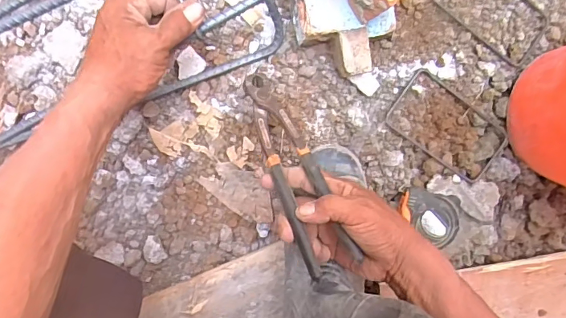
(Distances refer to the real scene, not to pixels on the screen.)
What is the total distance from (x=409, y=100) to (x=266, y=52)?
17.9cm

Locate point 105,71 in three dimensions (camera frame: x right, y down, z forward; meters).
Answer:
(-0.143, -0.070, 0.364)

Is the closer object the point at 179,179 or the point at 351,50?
the point at 351,50

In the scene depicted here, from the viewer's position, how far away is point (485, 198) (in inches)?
21.86

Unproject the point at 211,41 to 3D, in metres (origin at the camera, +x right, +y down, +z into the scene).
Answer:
(-0.084, -0.139, 0.533)

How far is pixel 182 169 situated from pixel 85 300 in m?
0.211

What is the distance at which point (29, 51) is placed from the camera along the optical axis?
0.518m

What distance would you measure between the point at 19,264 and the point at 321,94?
36.9cm

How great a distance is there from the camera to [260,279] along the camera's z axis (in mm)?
555

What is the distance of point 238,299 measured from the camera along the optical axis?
1.825 ft

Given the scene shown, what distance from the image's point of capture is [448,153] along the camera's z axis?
1.852ft

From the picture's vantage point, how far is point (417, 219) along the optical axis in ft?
1.733

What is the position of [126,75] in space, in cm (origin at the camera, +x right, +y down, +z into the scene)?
(-12.8, -6.8, 37.2)

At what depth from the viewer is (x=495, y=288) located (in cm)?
59.6

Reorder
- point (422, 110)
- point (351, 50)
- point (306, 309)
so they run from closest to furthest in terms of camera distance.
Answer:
point (306, 309) < point (351, 50) < point (422, 110)

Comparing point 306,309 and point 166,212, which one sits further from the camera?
point 166,212

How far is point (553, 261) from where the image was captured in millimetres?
610

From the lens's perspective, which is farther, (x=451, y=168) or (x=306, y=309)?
(x=451, y=168)

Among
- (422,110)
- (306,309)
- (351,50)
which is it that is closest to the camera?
(306,309)

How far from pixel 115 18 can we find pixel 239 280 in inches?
13.06

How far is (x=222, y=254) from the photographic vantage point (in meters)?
0.584

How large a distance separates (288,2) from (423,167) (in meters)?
0.259

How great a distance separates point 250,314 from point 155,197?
0.614 feet
